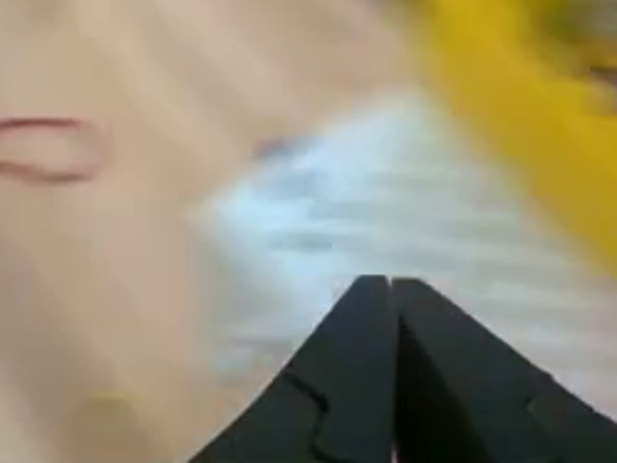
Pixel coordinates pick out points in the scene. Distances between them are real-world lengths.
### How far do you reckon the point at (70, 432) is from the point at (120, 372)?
~2.9 centimetres

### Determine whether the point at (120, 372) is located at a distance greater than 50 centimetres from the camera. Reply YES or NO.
NO

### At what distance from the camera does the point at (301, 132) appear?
~39.2 centimetres

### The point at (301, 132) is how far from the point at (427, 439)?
~31.8 centimetres

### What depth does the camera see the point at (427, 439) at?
~8.2 centimetres

